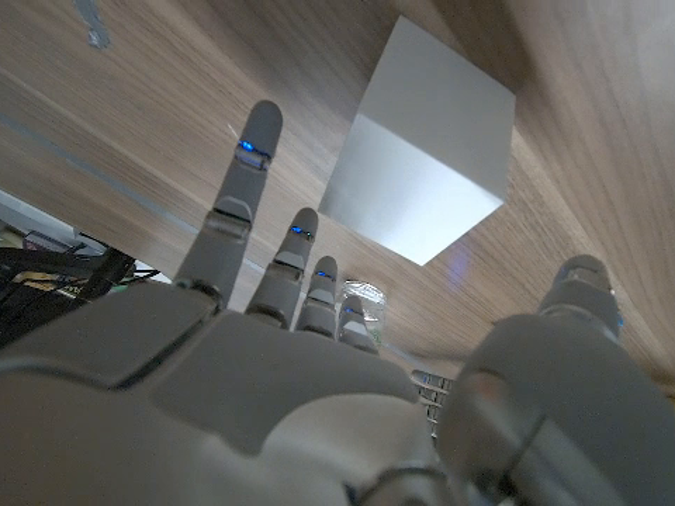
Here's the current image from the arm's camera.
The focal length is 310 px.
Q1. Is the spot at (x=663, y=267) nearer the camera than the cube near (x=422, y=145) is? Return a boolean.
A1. false

